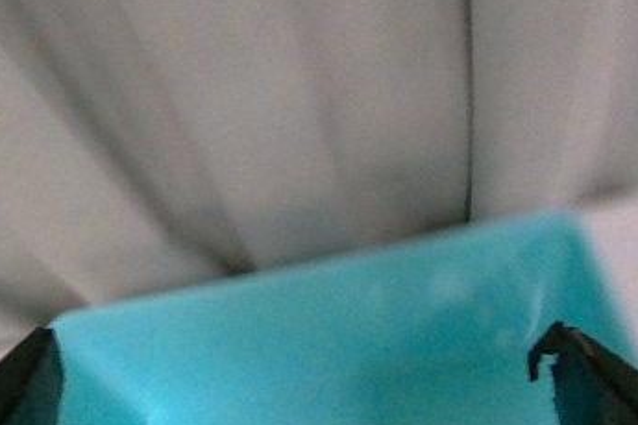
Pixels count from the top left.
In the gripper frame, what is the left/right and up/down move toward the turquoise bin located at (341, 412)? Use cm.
Go 5 cm right and 22 cm down.
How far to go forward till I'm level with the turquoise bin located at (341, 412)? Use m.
Roughly 0.19 m ahead of the tips.
